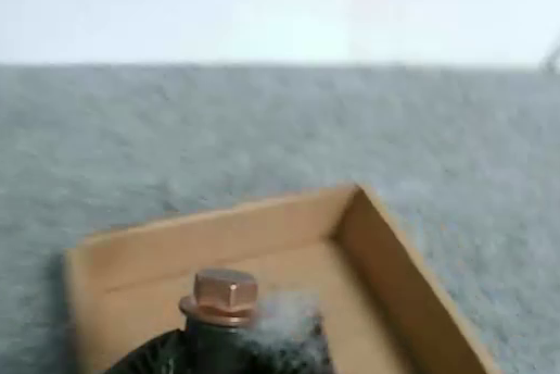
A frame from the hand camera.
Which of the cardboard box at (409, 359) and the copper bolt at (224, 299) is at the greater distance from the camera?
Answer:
The cardboard box
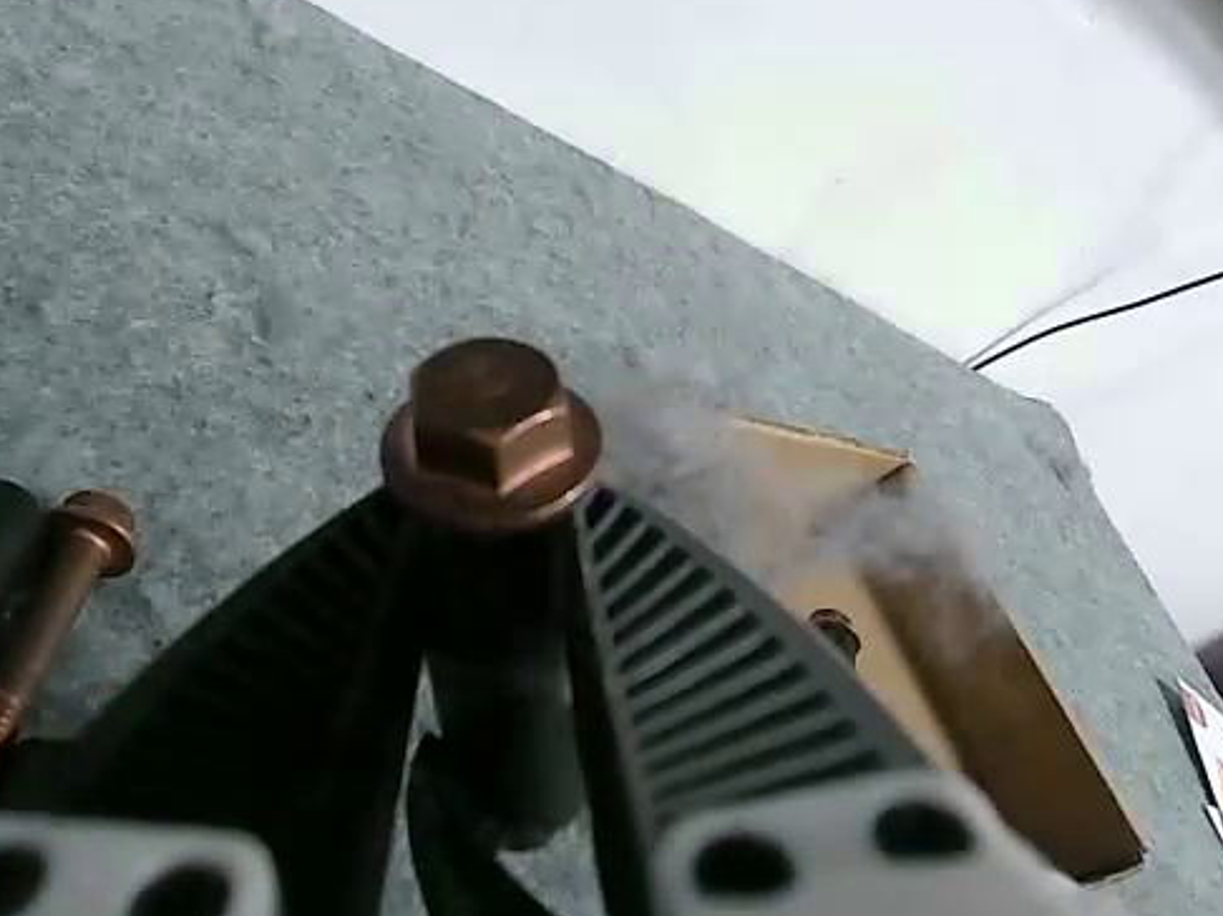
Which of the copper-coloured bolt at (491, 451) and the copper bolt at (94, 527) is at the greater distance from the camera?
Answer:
The copper bolt
